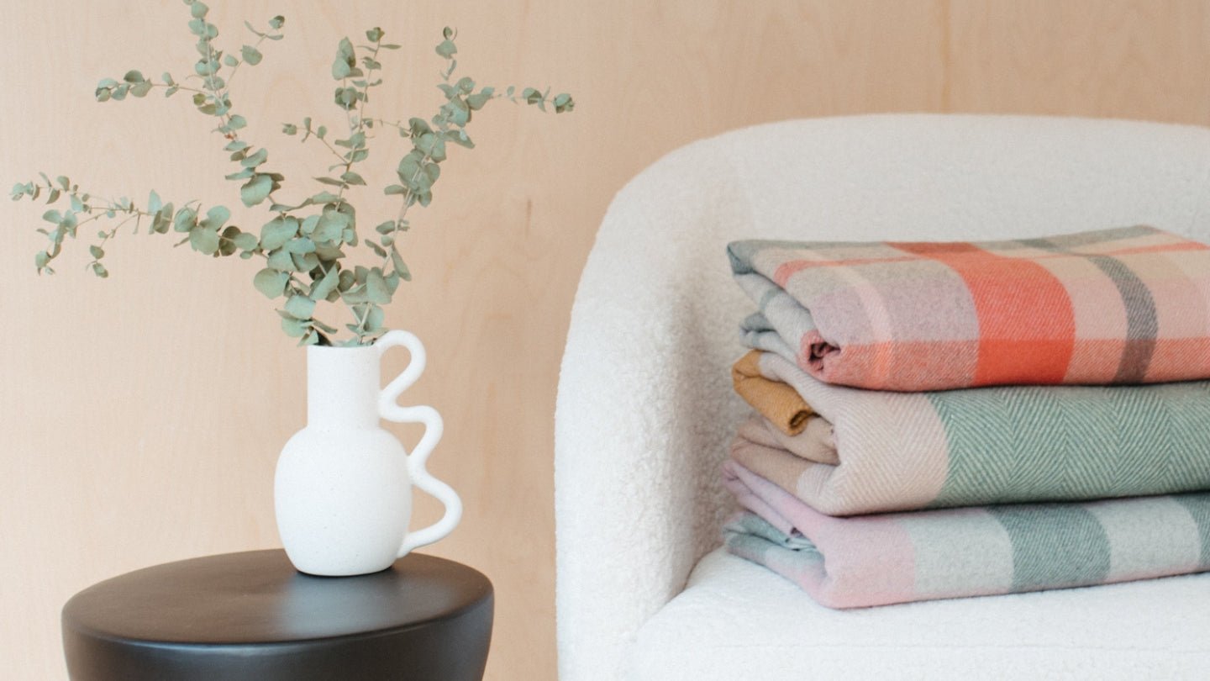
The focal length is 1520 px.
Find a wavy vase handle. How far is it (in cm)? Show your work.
Location: (423, 445)
Edges: (396, 331), (437, 540)
Size in pixels = √((437 − 396)² + (540 − 331)²) = 213 px
Physical size ≈ 22.6 cm
Depth = focal length × physical size ÷ size in pixels = 1520 × 22.6 ÷ 213 = 161.3 cm
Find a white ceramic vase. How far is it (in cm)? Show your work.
Location: (356, 467)
Edges: (344, 573), (382, 335)
Size in pixels = √((382 − 344)² + (573 − 335)²) = 241 px
Physical size ≈ 24.5 cm
Depth = focal length × physical size ÷ size in pixels = 1520 × 24.5 ÷ 241 = 154.5 cm
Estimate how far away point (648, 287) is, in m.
1.625
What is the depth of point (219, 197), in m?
1.963
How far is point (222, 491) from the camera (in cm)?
199.5
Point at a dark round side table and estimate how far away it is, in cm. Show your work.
Location: (281, 623)
Edges: (63, 626), (491, 615)
Size in pixels = √((491 − 63)² + (626 − 615)²) = 428 px
Physical size ≈ 39.6 cm
Depth = focal length × physical size ÷ size in pixels = 1520 × 39.6 ÷ 428 = 140.6 cm
